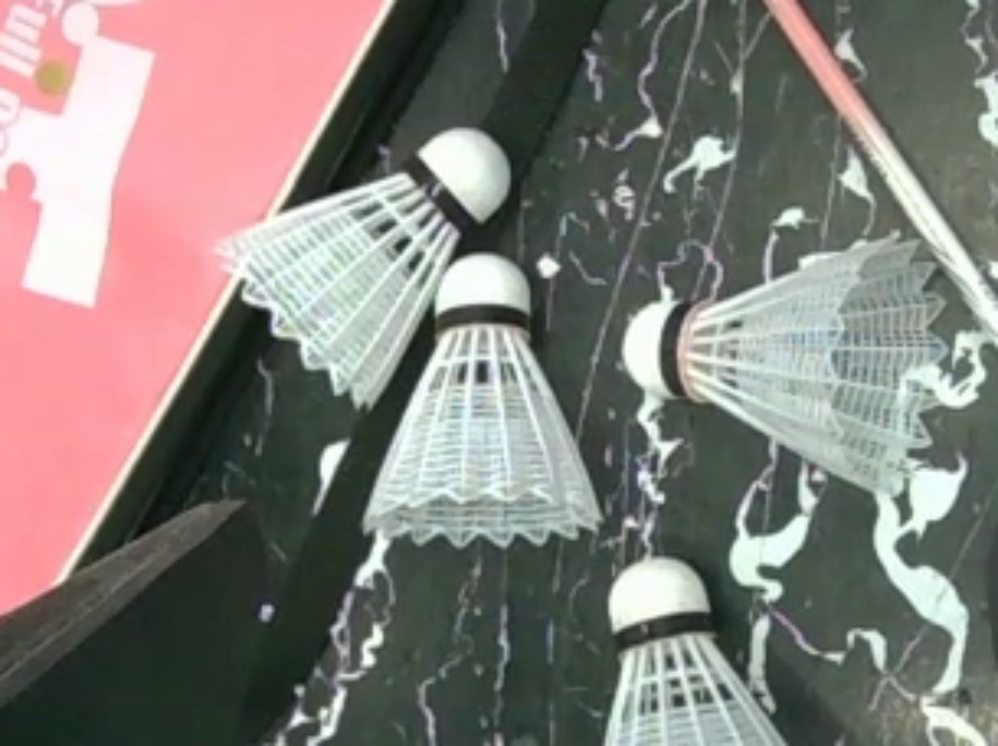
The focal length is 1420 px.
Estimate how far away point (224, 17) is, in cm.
42.6
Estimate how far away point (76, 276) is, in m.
0.439
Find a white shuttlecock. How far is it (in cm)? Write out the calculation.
Location: (341, 260)
Endpoints: (282, 337), (485, 134)
Span in the image = √((485 - 282)² + (337 - 134)²) = 287 px
Physical span ≈ 7.8 cm
Distance = focal length · physical span / span in the image = 1420 · 7.8 / 287 = 38.6 cm
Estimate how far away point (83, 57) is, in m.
0.437
